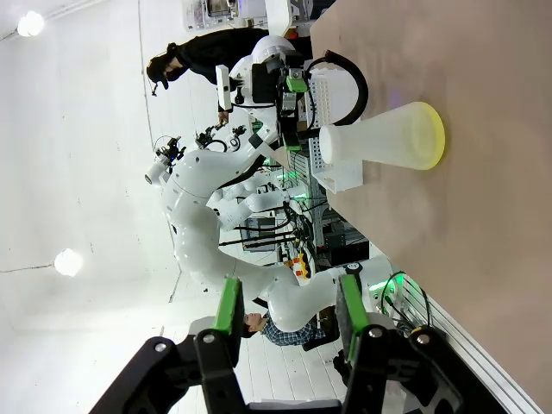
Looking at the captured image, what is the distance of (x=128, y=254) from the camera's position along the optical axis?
4.766m

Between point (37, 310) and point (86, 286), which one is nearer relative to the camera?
point (37, 310)

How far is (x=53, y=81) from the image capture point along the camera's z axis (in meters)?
3.527

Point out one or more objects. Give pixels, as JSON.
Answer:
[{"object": "flask", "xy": [387, 139]}]

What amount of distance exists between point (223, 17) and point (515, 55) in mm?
4028

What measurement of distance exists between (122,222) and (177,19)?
3157mm

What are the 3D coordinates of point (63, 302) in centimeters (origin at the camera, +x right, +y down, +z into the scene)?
(-362.5, 154.2, 428.6)

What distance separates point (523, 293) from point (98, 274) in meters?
5.727

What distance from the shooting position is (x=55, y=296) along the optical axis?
14.475 ft

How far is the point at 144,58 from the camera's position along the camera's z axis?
368.9 cm

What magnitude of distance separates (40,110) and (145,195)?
7.317 ft

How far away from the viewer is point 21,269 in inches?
175.67

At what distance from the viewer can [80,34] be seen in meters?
3.354

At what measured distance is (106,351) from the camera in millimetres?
3369

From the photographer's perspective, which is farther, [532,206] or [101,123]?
[101,123]

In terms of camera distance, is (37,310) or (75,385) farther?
(37,310)

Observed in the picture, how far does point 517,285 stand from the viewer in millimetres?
284

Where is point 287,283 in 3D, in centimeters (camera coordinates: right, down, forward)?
(3.1, 20.8, 89.0)
